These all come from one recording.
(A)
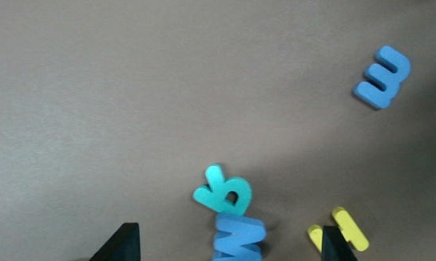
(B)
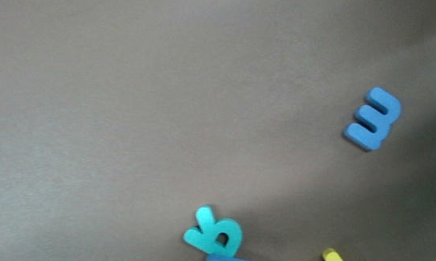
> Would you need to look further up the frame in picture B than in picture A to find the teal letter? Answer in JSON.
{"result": "no"}
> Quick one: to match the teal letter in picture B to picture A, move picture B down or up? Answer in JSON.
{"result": "up"}
